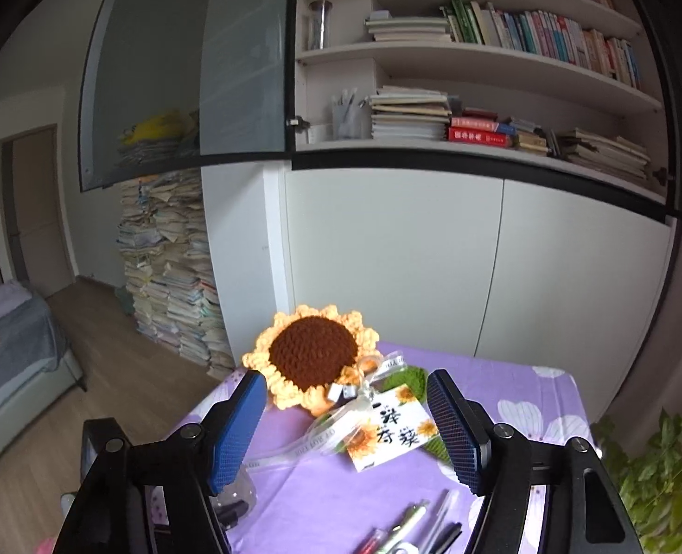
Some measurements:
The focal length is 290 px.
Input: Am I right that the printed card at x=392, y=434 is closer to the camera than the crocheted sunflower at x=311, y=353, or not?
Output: yes
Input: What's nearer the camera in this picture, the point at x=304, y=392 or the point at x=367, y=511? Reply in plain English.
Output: Depth-wise, of the point at x=304, y=392 and the point at x=367, y=511, the nearer is the point at x=367, y=511.
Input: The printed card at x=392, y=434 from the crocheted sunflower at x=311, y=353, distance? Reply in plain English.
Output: Measured point to point, the printed card at x=392, y=434 and the crocheted sunflower at x=311, y=353 are 15.3 cm apart.
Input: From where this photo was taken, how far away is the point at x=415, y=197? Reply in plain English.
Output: The range from the camera to the point at x=415, y=197 is 59.8 cm.
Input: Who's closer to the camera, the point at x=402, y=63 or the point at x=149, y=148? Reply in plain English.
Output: Weighing the point at x=402, y=63 against the point at x=149, y=148 for camera distance, the nearer is the point at x=149, y=148.
